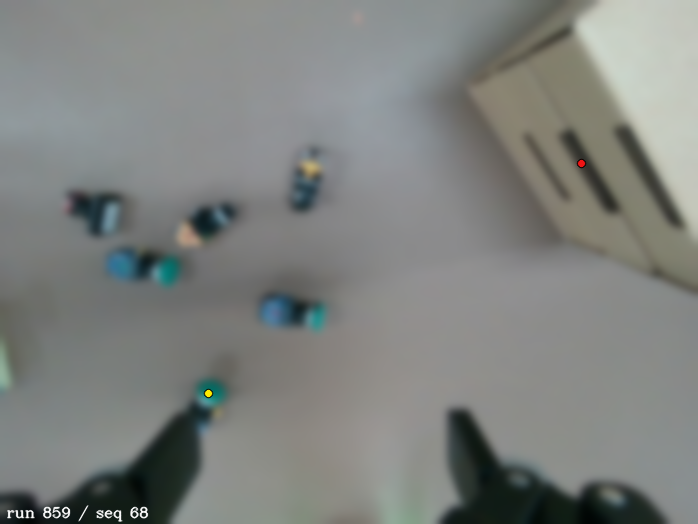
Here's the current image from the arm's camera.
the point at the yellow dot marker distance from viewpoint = 57.3 cm
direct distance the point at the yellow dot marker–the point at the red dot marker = 51.9 cm
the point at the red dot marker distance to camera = 36.8 cm
